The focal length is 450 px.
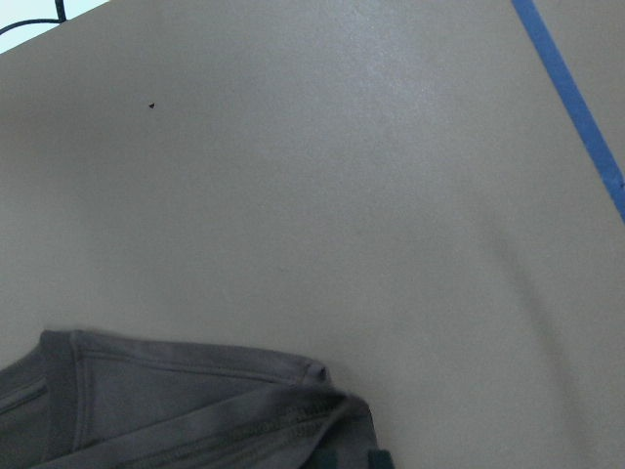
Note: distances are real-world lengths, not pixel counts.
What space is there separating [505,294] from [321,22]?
18.4 centimetres

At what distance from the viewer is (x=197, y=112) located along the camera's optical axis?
269mm

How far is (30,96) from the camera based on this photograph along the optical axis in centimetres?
28.8

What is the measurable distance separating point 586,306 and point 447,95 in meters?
0.130

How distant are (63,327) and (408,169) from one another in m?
0.217

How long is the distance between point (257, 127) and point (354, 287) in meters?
0.108

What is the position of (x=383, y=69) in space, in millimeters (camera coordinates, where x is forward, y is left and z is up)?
(256, -39, 93)

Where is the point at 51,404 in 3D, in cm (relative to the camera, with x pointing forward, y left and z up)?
(25.6, 14.9, -9.7)

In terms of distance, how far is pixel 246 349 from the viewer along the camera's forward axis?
244mm

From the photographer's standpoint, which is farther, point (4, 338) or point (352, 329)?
point (4, 338)

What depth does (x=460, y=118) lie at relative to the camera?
0.246 meters

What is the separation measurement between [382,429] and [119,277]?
0.168 m

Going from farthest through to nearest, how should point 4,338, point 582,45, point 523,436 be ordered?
point 4,338, point 582,45, point 523,436

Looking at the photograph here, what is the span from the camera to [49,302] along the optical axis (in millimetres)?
266

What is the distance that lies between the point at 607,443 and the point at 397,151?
0.176m

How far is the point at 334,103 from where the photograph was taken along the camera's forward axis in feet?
0.845

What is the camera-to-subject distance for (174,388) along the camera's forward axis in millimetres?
247

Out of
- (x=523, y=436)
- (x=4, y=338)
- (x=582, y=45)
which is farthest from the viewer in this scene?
(x=4, y=338)

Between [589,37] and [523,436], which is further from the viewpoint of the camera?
[589,37]

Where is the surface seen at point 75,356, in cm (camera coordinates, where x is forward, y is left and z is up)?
(25.8, 13.6, -7.1)

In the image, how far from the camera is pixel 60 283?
0.266 metres

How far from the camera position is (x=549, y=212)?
9.15 inches
